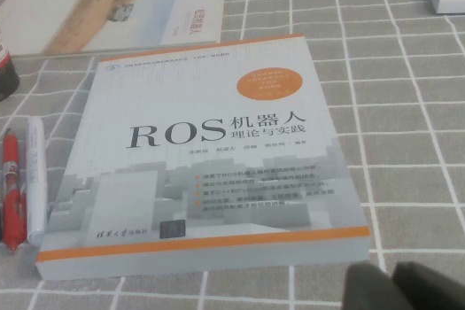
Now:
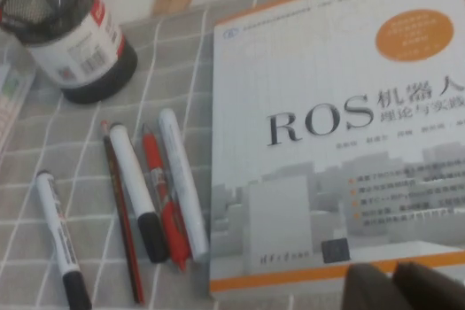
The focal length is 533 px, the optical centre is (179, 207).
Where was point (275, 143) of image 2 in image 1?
[134, 146]
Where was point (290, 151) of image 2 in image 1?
[146, 152]
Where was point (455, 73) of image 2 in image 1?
[299, 109]
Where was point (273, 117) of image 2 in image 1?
[136, 128]
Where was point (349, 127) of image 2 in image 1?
[203, 139]
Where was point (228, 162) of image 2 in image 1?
[85, 158]
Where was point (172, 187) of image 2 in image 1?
[23, 182]
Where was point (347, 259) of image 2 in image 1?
[183, 235]
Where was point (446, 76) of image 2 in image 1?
[291, 111]
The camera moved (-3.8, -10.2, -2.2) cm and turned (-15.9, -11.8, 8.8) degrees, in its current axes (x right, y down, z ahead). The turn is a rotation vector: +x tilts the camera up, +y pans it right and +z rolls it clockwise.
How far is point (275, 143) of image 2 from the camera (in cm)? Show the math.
Match in image 1: (134, 146)
Lens distortion: small
With the camera's turn undone = (134, 146) rotated by (15.9, 11.8, -8.8) degrees = (224, -14)
Parallax in y = -14 - 143 = -157 px
Pixels from centre = -14 - 207 = -221 px
Depth = (focal length × move down - pixels from centre × move ahead) / parallax = (533 × (-10.2) - (-221) × (-2.2)) / (-157) = (-5436.6 - 486.2) / (-157) = -5922.8 / (-157) = 37.7 cm
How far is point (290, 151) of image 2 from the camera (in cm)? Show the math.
Match in image 1: (146, 152)
Lens distortion: small
With the camera's turn undone = (146, 152) rotated by (15.9, 11.8, -8.8) degrees = (237, -9)
Parallax in y = -9 - 151 = -160 px
Pixels from centre = -9 - 207 = -216 px
Depth = (focal length × move down - pixels from centre × move ahead) / parallax = (533 × (-10.2) - (-216) × (-2.2)) / (-160) = (-5436.6 - 475.2) / (-160) = -5911.8 / (-160) = 36.9 cm
